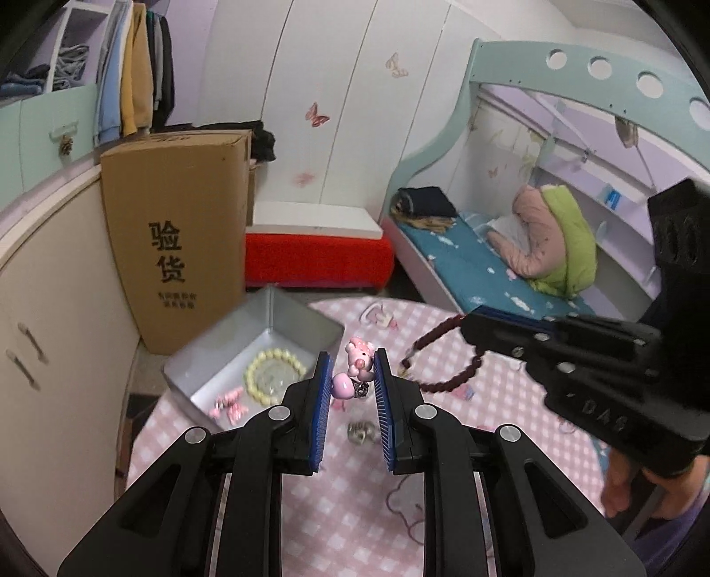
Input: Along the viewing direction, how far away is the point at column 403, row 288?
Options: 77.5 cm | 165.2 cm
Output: 165.2 cm
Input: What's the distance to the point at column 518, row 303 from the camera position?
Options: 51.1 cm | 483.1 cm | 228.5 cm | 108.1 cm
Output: 108.1 cm
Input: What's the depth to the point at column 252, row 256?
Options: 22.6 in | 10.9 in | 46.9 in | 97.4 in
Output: 46.9 in
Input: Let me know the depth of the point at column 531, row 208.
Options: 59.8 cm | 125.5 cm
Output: 125.5 cm
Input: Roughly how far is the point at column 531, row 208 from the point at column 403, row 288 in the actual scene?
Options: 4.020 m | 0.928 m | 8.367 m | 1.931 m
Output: 0.928 m
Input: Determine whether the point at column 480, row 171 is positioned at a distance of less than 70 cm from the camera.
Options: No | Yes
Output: No
